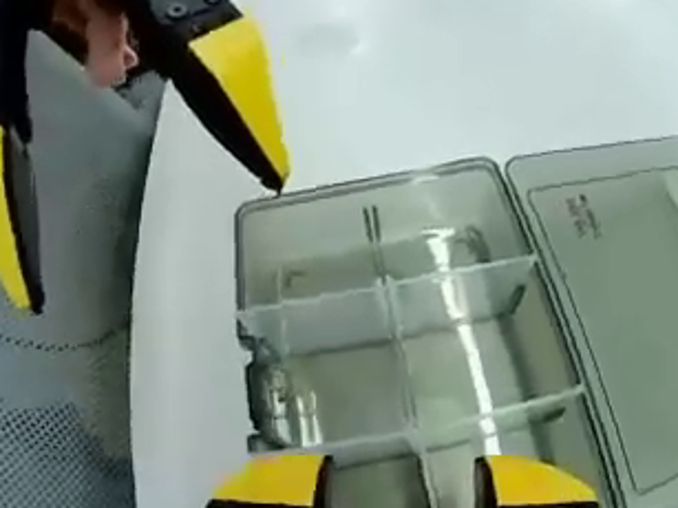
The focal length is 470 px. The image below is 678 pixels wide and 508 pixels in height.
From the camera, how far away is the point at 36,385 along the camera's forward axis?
0.201 m

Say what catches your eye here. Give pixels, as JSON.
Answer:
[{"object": "clear plastic compartment box", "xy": [407, 376]}]

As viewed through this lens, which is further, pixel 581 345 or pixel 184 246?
pixel 184 246

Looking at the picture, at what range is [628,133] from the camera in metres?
0.249

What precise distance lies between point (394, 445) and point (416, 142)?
17.7cm

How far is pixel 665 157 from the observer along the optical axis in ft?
0.643

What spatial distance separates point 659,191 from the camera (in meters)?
0.196

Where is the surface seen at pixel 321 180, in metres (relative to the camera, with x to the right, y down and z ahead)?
(-0.010, -0.042, 0.262)

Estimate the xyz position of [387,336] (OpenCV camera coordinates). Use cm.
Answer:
(2.1, 3.7, 20.4)

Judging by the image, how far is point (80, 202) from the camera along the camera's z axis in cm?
26.1

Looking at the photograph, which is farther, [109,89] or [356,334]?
[109,89]

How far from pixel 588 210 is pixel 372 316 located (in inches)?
4.38

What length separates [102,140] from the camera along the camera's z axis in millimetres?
281

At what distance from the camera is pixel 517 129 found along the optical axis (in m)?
0.262

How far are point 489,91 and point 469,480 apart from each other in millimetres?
234

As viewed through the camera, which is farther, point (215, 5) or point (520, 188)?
point (520, 188)

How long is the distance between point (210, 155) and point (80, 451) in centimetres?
19.4

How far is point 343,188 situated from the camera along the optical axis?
0.200m
